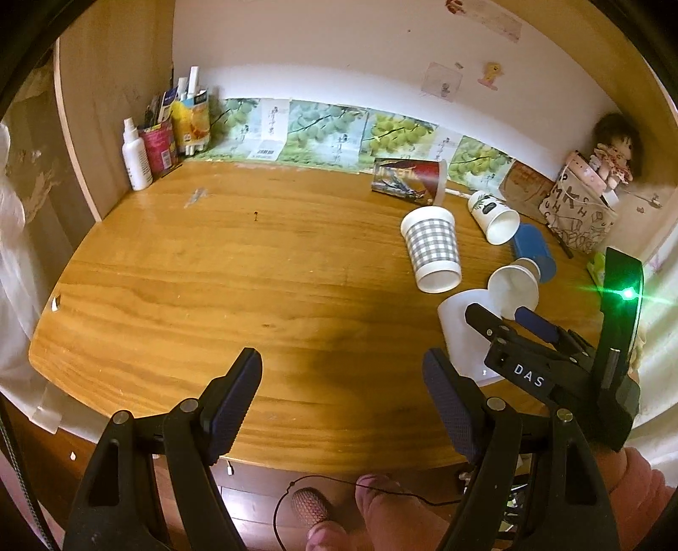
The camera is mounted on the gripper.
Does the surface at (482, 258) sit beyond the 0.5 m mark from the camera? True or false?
false
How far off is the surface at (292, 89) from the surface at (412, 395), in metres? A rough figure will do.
0.53 m
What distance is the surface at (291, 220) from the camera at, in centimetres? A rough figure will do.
33 cm
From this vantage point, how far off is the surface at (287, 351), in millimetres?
227 mm
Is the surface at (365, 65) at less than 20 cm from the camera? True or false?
false
